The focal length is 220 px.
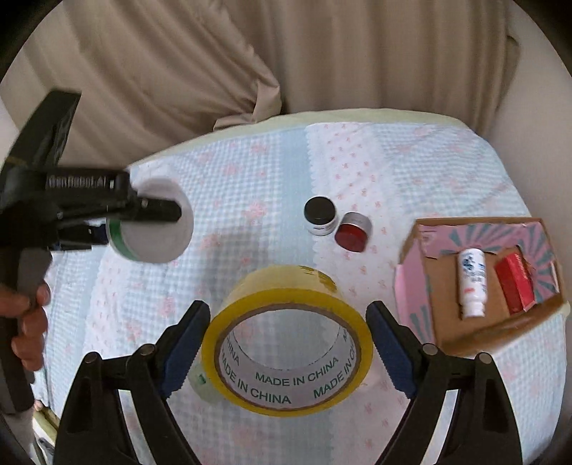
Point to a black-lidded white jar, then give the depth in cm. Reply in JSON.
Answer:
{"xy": [320, 215], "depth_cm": 33.5}

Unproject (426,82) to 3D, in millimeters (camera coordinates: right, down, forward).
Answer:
(479, -547, 473)

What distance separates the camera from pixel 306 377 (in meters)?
0.122

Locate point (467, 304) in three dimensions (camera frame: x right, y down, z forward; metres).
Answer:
(0.249, 0.085, 0.215)

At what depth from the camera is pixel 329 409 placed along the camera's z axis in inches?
9.19

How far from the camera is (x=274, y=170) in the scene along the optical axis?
1.485ft

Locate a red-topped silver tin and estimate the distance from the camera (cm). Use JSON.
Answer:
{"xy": [352, 233], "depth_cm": 30.5}

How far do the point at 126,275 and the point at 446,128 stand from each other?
91.5 centimetres

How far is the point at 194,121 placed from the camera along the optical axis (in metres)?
0.643

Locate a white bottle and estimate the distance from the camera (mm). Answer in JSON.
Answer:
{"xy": [472, 283], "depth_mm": 218}

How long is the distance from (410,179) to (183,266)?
1.571 ft

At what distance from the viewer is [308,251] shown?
1.160 feet

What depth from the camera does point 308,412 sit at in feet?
0.336

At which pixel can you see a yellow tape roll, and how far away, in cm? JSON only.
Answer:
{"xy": [286, 343], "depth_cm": 29.3}

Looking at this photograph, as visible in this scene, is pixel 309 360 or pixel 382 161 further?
pixel 382 161

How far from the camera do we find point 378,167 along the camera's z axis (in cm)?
40.1

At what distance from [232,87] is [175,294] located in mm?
572

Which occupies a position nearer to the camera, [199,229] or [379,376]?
[379,376]

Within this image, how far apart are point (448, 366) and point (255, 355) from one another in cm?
28.6

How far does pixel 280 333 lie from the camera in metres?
0.302

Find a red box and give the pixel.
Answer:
(517,283)
